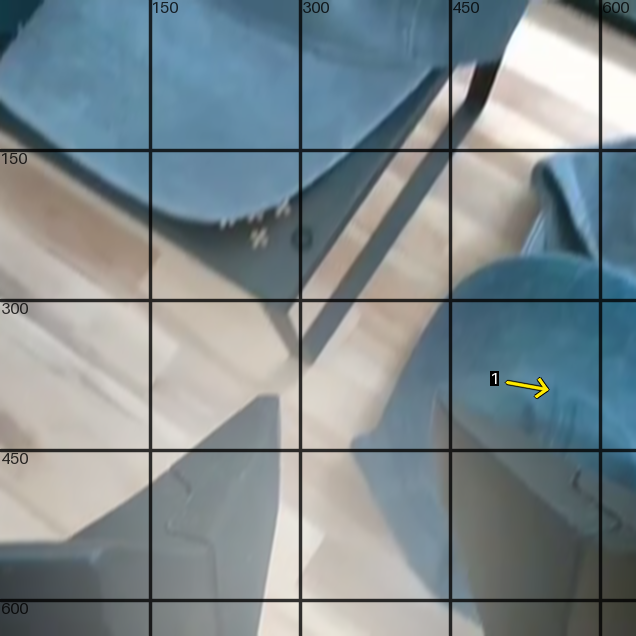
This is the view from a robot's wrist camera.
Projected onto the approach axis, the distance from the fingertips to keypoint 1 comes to 0.171 m.
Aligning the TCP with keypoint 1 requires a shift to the right.
